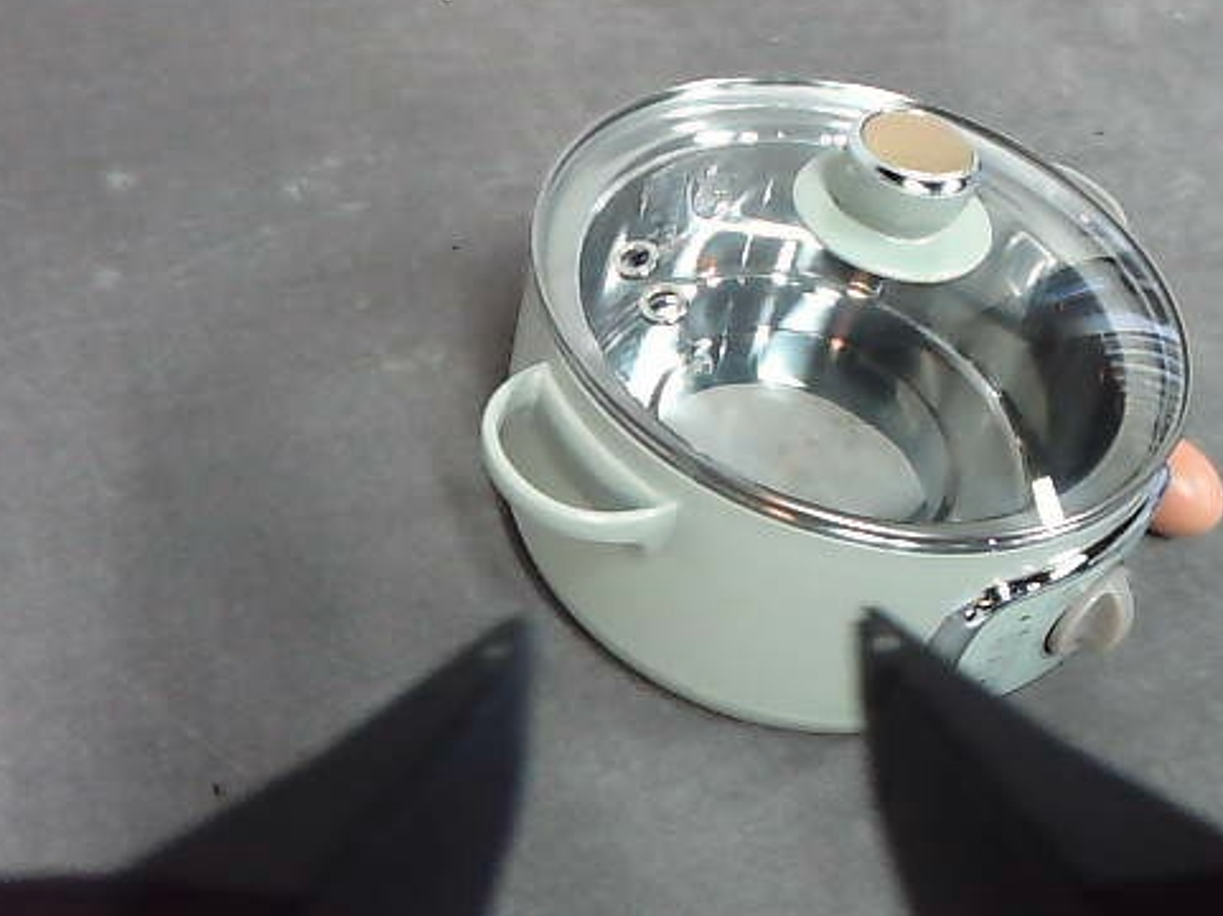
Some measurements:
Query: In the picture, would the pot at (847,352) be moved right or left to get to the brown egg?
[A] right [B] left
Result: [A] right
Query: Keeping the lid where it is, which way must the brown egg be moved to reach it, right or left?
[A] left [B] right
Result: [A] left
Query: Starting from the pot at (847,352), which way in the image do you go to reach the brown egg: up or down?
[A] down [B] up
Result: [A] down
